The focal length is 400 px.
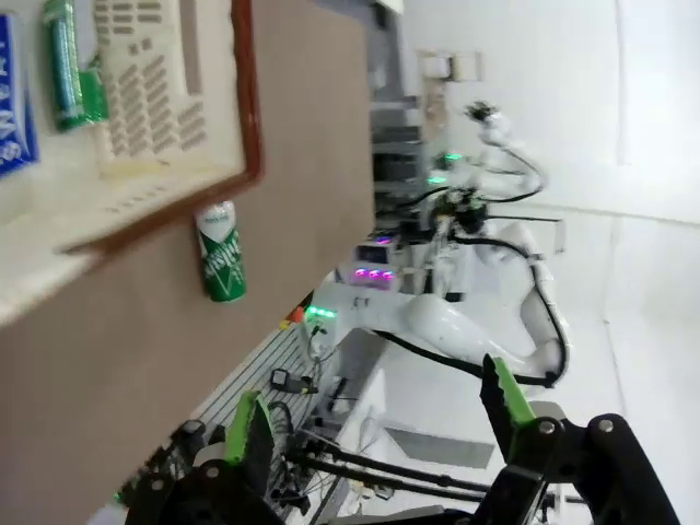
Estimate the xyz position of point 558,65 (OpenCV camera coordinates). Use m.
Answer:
(1.712, -1.647, 2.556)

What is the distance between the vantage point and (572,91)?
2603mm

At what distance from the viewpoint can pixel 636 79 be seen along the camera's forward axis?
229.8cm

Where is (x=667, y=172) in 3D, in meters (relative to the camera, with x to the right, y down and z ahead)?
(2.723, -0.831, 2.475)

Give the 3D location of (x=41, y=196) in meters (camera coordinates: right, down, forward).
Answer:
(-0.273, -0.067, 0.279)

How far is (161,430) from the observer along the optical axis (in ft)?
1.438

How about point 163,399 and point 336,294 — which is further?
point 336,294

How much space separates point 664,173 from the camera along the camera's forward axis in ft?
8.180

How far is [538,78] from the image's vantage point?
2.678 meters

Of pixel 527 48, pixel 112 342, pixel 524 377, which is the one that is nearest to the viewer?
pixel 112 342

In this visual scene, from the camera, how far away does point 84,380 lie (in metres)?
0.331

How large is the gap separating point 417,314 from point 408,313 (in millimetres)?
23

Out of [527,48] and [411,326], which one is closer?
[411,326]

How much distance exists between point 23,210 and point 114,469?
29.3 cm

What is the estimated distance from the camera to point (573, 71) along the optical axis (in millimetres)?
2525

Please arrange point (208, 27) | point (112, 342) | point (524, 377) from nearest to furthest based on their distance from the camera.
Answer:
1. point (208, 27)
2. point (112, 342)
3. point (524, 377)

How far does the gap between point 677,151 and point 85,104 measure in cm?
374.9

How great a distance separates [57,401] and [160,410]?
0.521ft

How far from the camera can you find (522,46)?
102.86 inches

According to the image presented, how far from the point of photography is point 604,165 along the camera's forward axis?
2.736 m

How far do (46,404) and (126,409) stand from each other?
116 millimetres

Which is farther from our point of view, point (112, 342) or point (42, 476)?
point (112, 342)

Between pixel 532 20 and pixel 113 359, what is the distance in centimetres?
344.7
